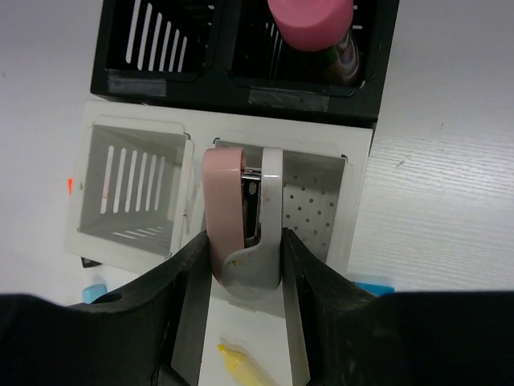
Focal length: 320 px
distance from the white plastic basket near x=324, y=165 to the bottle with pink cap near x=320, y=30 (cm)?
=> About 7.1 centimeters, straight-line.
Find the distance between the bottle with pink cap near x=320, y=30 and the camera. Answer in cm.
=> It's 15.7 centimeters away.
